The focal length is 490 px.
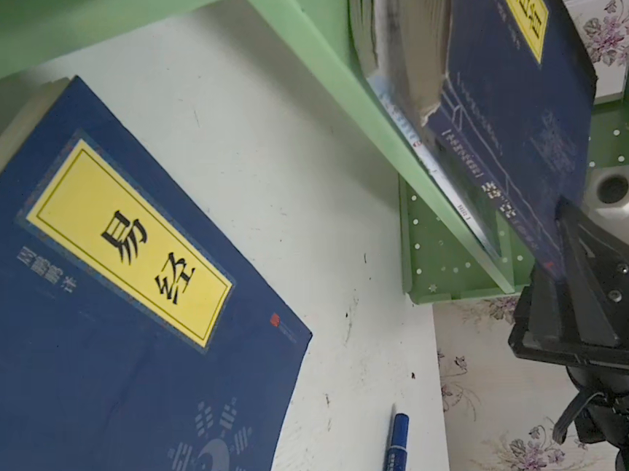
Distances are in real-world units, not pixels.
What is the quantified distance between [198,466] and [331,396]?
182mm

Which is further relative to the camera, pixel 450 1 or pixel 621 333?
pixel 621 333

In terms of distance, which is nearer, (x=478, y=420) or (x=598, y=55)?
(x=598, y=55)

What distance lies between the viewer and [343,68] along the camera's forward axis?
0.498 ft

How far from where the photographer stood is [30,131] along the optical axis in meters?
0.158

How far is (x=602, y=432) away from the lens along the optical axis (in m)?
0.339

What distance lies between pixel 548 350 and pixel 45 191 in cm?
28.7

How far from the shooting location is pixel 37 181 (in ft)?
0.524

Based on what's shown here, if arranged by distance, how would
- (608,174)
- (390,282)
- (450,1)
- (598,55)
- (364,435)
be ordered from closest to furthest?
(450,1) < (608,174) < (364,435) < (390,282) < (598,55)

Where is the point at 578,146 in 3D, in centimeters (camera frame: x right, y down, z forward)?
(16.3, -5.1, 28.5)

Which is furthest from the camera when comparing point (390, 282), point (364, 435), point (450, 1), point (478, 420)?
point (478, 420)

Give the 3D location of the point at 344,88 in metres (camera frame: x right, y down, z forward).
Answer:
(0.011, -0.045, 0.161)

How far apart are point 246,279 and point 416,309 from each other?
419mm

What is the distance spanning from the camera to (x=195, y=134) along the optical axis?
0.933 ft

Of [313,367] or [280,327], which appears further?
[313,367]

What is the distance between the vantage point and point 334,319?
0.409 meters

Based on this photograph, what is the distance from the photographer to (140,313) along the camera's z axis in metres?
0.193

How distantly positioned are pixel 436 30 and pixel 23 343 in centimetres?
15.9

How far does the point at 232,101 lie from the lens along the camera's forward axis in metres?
0.320

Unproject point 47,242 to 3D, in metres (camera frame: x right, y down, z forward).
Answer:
(-0.081, 0.002, 0.162)

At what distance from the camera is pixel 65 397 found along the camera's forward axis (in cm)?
16.6

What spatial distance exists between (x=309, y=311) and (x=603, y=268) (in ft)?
0.672

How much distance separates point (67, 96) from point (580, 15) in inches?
29.81
